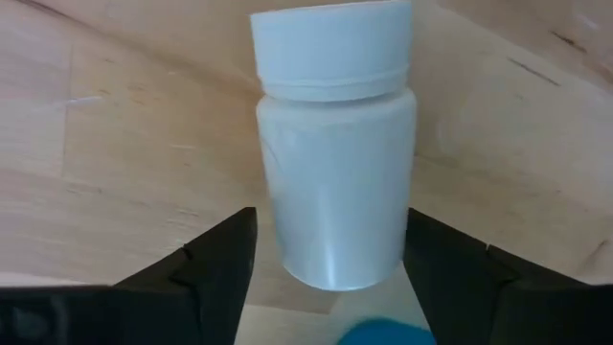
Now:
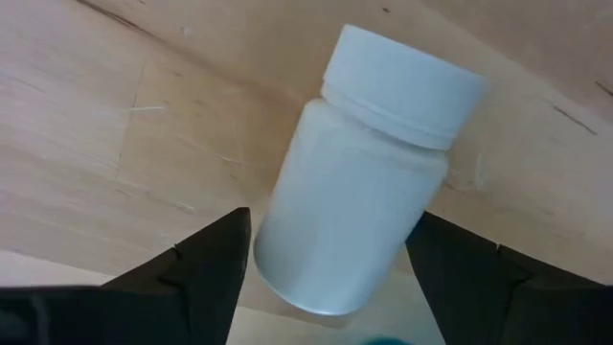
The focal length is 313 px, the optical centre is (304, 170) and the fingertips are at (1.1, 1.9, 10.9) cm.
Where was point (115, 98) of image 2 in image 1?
[47, 91]
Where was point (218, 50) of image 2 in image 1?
[148, 31]
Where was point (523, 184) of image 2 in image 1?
[491, 145]
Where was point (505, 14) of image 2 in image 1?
out of view
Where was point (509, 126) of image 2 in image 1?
[467, 85]
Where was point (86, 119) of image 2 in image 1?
[20, 117]
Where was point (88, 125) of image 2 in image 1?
[23, 123]
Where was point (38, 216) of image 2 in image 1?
out of view
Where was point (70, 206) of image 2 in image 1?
[19, 211]
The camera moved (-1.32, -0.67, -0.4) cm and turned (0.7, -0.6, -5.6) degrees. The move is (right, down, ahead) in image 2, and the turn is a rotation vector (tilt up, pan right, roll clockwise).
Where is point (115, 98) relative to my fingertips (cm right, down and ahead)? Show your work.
Match in image 1: (47, 91)
Lens distortion: small
With the camera's turn undone = (47, 91) rotated by (-0.7, 0.6, 5.6) degrees = (62, 71)
Parallax in x = 62 - 115 = -53 px
Pixels from centre = 62 - 304 = -242 px
Depth = (focal length * move right - pixels from centre * move ahead) / parallax = (313 * (-1.32) - (-242) * (-0.4)) / (-53) = (-413.16 - 96.8) / (-53) = -509.96 / (-53) = 9.6 cm
Right of the camera = (x - centre x) * depth / focal length = (115 - 304) * 9.6 / 313 = -5.8 cm
Down from the camera = (y - centre y) * depth / focal length = (98 - 170) * 9.6 / 313 = -2.2 cm
Offset = (right, down, depth) - fingertips = (-5.8, -2.2, 9.6) - (1.1, 1.9, 10.9) = (-6.9, -4.1, -1.3) cm
Between the fingers? no
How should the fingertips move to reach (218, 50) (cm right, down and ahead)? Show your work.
Match in image 1: (148, 31)
Lens distortion: small
With the camera's turn undone = (148, 31) rotated by (-0.7, 0.6, 5.6) degrees = (167, 22)
Parallax in x = 167 - 218 = -51 px
Pixels from centre = 167 - 304 = -137 px
Depth = (focal length * move right - pixels from centre * move ahead) / parallax = (313 * (-1.32) - (-137) * (-0.4)) / (-51) = (-413.16 - 54.8) / (-51) = -467.96 / (-51) = 9.2 cm
Right of the camera = (x - centre x) * depth / focal length = (218 - 304) * 9.2 / 313 = -2.5 cm
Down from the camera = (y - centre y) * depth / focal length = (50 - 170) * 9.2 / 313 = -3.5 cm
Offset = (right, down, depth) - fingertips = (-2.5, -3.5, 9.2) - (1.1, 1.9, 10.9) = (-3.6, -5.4, -1.7) cm
Between the fingers? no
